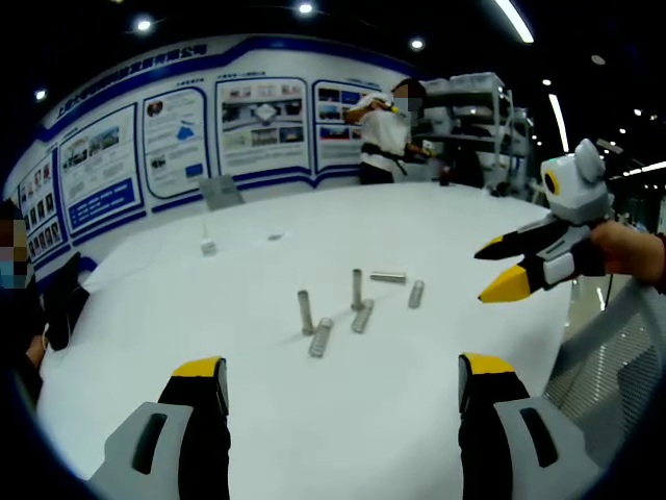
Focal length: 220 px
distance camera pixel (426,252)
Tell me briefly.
Roughly 17.5 inches from the viewpoint.
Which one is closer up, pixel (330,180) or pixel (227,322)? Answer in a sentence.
Pretty sure it's pixel (227,322).
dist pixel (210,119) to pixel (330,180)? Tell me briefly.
~59.2 inches
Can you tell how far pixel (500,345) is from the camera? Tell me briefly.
Around 7.9 inches.
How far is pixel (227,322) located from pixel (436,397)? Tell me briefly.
10.7 inches or so.
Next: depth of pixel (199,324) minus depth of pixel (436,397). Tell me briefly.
Something like 3.8 inches.
